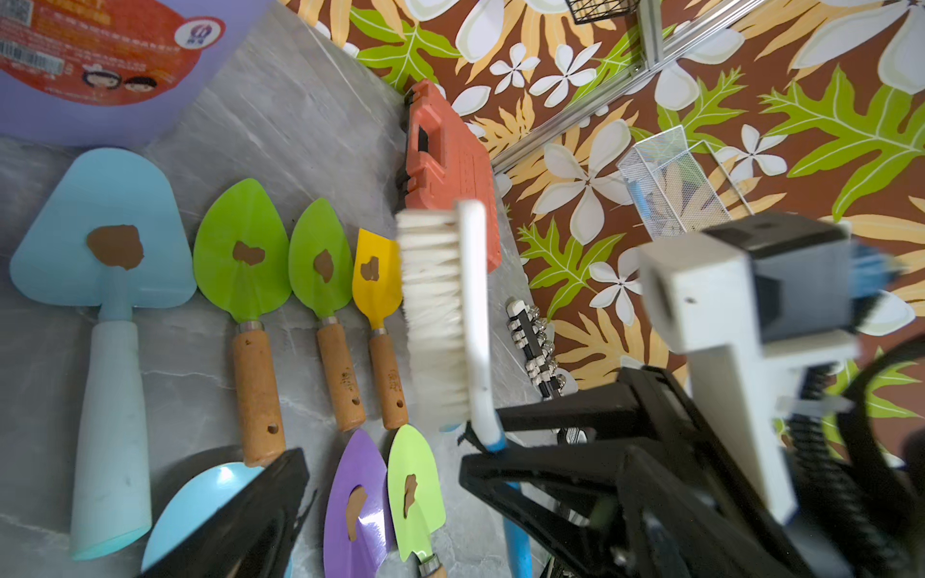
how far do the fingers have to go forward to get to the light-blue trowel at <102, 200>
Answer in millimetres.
126 millimetres
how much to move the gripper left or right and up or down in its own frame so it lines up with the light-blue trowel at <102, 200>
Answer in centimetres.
Left: 20.8 centimetres, up: 4.5 centimetres
